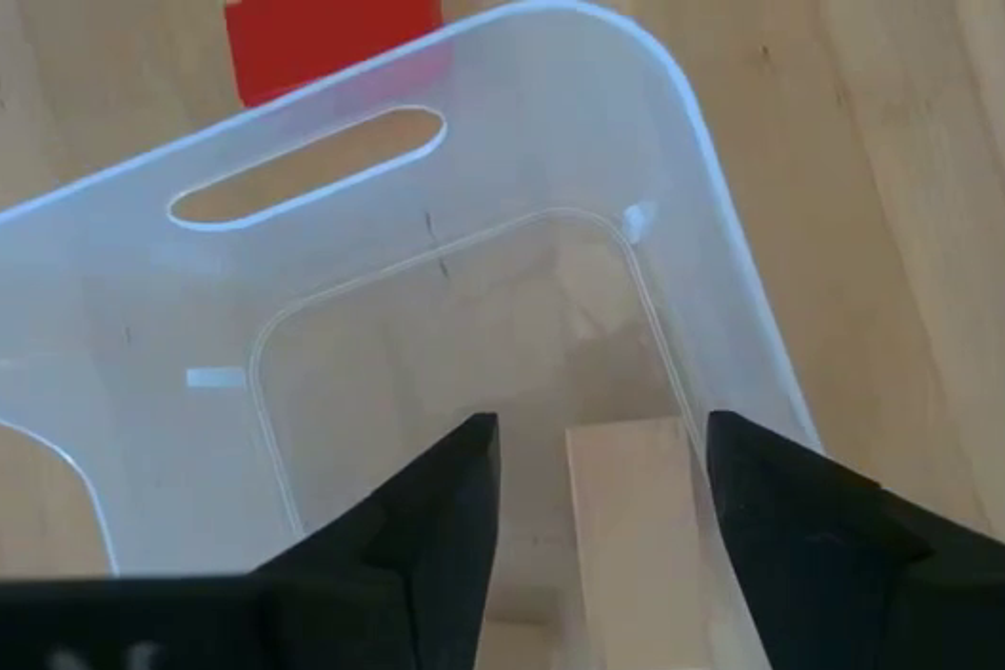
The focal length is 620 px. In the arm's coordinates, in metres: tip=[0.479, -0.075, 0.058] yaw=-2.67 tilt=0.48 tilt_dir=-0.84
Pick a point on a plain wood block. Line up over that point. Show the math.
Plain wood block: at (636, 533)
Going straight down, the gripper lands at: (612, 431)
Error right in the picture ≈ 0.006 m
Error up in the picture ≈ -0.026 m
Picture right, in the arm's axes = (cos(yaw), sin(yaw)) = (cos(-2.67), sin(-2.67)) = (-0.891, -0.454)
Picture up, in the arm's axes = (-sin(yaw), cos(yaw)) = (0.454, -0.891)
Move = error right × picture right + error up × picture up = 0.006 × (-0.891, -0.454) + (-0.026) × (0.454, -0.891) = (-0.017, 0.020) m
Target = tip + move = (0.479, -0.075) + (-0.017, 0.020) = (0.462, -0.055) m
Distance to move = √((-0.017)² + 0.020²) = 0.026 m
Lined up before the move (within 0.02 m)? 0.026 ≥ 0.02, so no
